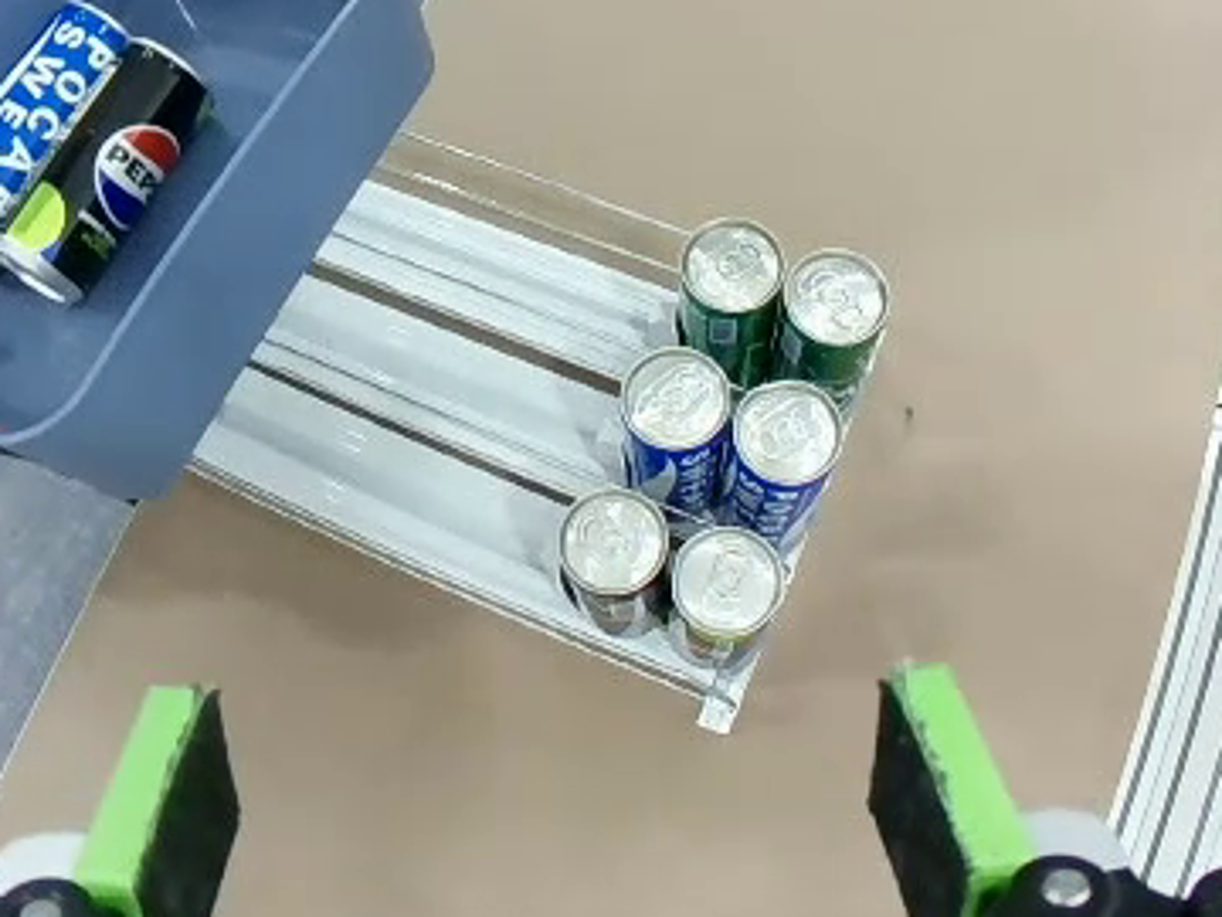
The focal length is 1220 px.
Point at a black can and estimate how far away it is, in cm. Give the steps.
Location: (93, 191)
Edges: (30, 283), (182, 61)
Size in pixels = sqrt((182 - 30)**2 + (283 - 61)**2) = 269 px
Physical size ~ 12.3 cm
Depth = focal length * physical size / size in pixels = 1220 * 12.3 / 269 = 55.8 cm
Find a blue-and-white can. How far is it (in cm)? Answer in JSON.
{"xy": [56, 79], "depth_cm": 54.7}
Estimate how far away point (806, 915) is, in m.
0.589
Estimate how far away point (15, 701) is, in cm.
153.8
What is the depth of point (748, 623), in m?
0.540
